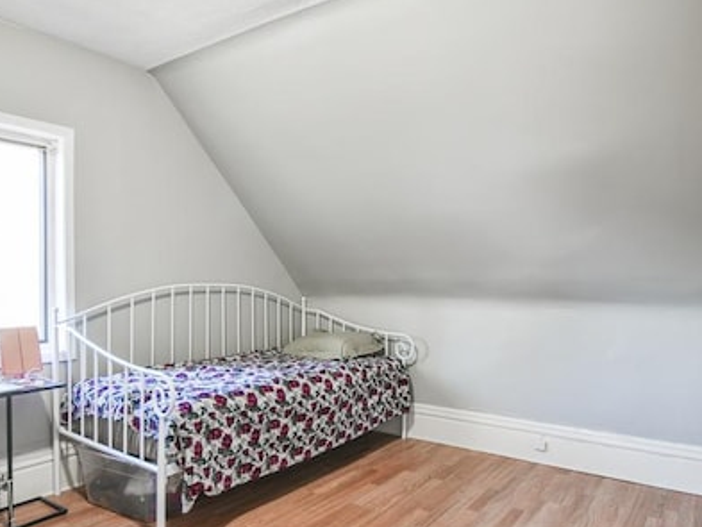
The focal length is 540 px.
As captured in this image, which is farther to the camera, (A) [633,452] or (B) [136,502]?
(A) [633,452]

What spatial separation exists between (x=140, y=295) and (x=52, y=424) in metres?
0.81

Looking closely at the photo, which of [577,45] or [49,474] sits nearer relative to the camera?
[577,45]

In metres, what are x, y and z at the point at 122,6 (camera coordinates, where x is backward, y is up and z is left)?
(-2.45, 1.10, 0.98)

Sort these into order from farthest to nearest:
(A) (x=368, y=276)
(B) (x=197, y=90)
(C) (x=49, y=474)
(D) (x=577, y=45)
(A) (x=368, y=276) → (B) (x=197, y=90) → (C) (x=49, y=474) → (D) (x=577, y=45)

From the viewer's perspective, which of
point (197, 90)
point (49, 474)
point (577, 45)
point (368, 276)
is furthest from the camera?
point (368, 276)

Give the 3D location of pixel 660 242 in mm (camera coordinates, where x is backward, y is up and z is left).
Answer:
(-2650, 99, -1510)

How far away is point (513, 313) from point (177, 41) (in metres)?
2.39

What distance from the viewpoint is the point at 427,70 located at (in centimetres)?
254

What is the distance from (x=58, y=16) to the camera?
2.56 meters

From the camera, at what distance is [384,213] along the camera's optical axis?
3.30 m

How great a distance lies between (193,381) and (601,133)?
220 centimetres

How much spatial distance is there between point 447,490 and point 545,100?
1.95 meters

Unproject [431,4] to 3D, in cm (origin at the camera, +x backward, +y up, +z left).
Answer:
(-229, 104, -33)

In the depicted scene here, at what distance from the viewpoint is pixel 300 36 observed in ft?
8.66

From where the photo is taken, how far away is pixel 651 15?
202 centimetres

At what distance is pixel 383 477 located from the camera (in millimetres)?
2935

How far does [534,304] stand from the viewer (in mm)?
3251

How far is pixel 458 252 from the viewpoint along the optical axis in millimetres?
3273

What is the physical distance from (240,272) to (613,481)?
2.63 metres

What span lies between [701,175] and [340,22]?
1709 mm

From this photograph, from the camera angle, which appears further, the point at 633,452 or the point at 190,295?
the point at 190,295

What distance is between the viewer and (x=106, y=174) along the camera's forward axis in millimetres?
3004
